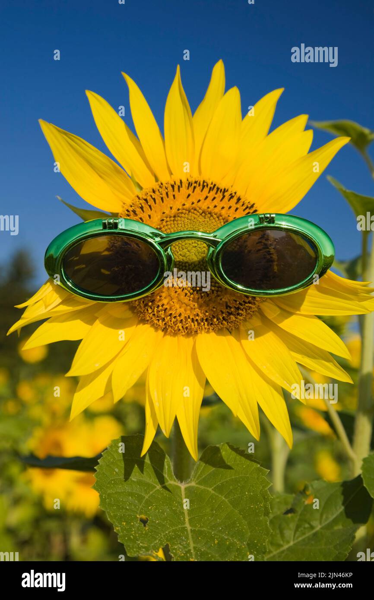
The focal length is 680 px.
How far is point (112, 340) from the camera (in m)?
0.353
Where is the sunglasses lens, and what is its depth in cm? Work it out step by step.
Pixel: (111, 264)
Opposite edges: (63, 264), (159, 266)
Size in pixels = sqrt((159 - 63)**2 + (266 - 264)**2) = 96 px
Real size ~ 4.9 cm
Distance from the camera = focal length * real size / size in pixels = 680 * 4.9 / 96 = 34.7 cm
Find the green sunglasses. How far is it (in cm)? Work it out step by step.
Pixel: (152, 257)
Opposite edges: (44, 261), (332, 252)
Size in pixels = sqrt((332 - 44)**2 + (261 - 252)**2) = 288 px
Real size ~ 14.6 cm
Distance from the camera = focal length * real size / size in pixels = 680 * 14.6 / 288 = 34.5 cm
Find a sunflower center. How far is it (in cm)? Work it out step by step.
Pixel: (190, 256)
Opposite edges: (184, 181), (198, 332)
Size in pixels = sqrt((198 - 184)**2 + (332 - 181)**2) = 152 px
Real size ~ 8.0 cm
Distance from the camera = focal length * real size / size in pixels = 680 * 8.0 / 152 = 35.8 cm
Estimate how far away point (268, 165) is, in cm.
37.4
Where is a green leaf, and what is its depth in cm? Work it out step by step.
Pixel: (166, 502)
Opposite edges: (95, 484), (267, 519)
Size in pixels = sqrt((267 - 95)**2 + (519 - 484)**2) = 176 px
Real size ~ 8.6 cm
Distance from the camera = focal length * real size / size in pixels = 680 * 8.6 / 176 = 33.2 cm
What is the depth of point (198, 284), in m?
0.361
